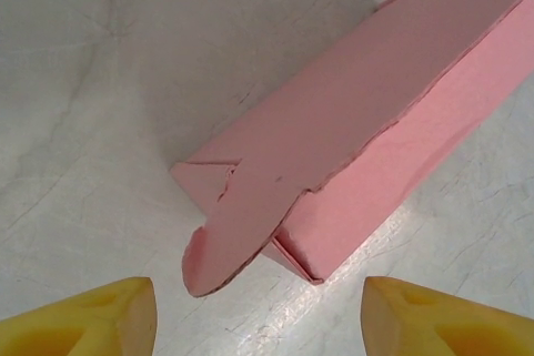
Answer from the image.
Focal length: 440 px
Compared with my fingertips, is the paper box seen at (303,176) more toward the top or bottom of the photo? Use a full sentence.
The paper box seen at (303,176) is closer to the top edge than the fingertips.
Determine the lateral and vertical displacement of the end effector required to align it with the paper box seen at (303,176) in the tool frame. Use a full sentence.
The in-plane displacement from the gripper axis to the paper box seen at (303,176) amounts to 0.9 centimeters to the right and 2.6 centimeters up.
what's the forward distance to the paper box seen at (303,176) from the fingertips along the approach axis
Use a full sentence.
In the pointing direction, the distance still to close between the jaws and the paper box seen at (303,176) is 0.9 centimeters.
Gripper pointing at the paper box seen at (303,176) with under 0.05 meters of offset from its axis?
yes
